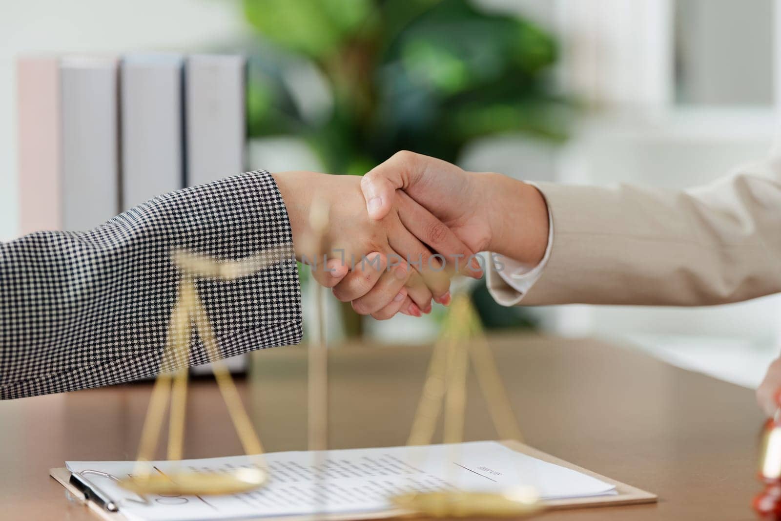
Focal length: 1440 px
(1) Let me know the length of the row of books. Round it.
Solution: That's around 1 foot.
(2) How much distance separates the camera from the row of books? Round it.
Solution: Somewhere near 7 feet.
